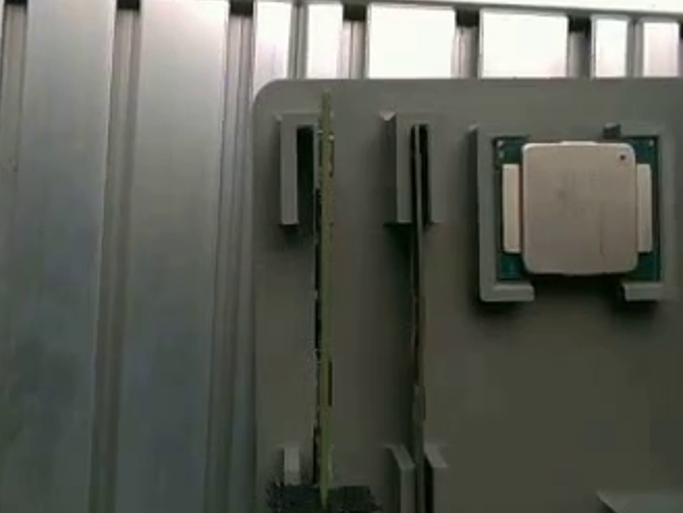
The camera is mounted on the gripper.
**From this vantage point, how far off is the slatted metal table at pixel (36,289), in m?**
Depth: 0.277 m.

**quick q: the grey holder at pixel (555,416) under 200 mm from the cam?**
no

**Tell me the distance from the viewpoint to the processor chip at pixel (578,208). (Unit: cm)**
Maybe 27.1 cm.

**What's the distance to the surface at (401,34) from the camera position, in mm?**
Depth: 285 mm.

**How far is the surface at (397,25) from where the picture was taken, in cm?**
It's roughly 28.5 cm from the lens.

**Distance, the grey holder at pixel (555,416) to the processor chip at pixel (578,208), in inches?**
Approximately 2.8 in.

